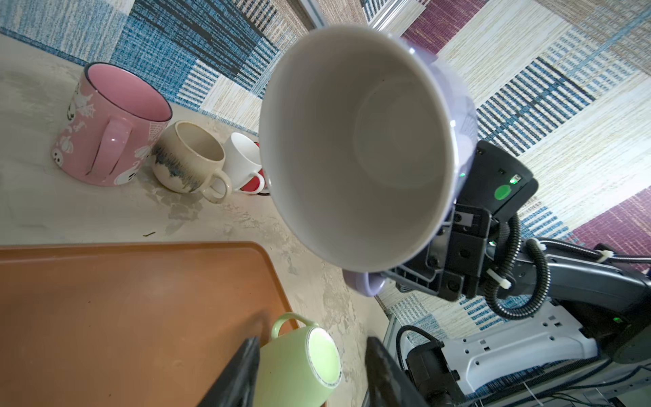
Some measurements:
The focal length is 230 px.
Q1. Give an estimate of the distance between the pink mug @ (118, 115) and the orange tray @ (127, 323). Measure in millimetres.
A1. Around 201 mm.

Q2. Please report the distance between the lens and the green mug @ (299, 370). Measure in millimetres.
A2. Around 232 mm.

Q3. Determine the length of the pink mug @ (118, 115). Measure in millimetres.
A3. Around 138 mm.

